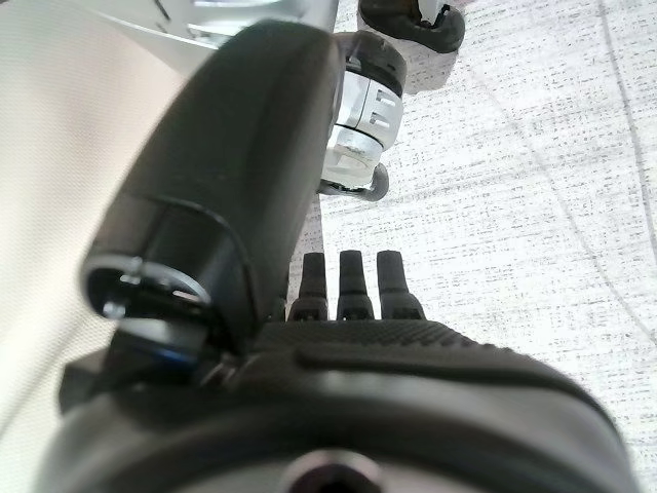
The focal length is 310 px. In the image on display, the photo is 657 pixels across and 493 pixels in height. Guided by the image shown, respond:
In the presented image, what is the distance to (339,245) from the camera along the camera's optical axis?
26.73 inches

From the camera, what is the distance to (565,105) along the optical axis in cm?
56.4

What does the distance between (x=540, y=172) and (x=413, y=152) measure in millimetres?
231

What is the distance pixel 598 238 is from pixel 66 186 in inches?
32.18

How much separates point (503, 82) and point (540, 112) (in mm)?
88

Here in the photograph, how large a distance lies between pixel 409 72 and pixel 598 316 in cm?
58.6

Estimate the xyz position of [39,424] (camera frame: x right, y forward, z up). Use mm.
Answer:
(-257, 299, -176)

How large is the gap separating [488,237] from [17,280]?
706 millimetres

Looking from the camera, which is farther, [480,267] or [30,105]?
[480,267]

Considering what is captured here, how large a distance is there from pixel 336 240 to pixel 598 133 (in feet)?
1.69

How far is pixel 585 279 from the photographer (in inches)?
22.38

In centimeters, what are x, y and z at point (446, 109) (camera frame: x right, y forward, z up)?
(28.1, 61.4, 26.7)

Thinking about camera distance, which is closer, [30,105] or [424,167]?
[30,105]

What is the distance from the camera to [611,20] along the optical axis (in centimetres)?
53.8

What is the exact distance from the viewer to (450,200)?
2.030 ft

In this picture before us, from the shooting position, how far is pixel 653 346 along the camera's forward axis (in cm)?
54.7

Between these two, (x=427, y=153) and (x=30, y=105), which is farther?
(x=427, y=153)

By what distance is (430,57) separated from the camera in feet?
2.02

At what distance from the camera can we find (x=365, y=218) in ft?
2.17

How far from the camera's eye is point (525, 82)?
57.9 cm

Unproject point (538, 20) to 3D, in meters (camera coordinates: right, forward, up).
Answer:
(0.436, 0.568, 0.417)
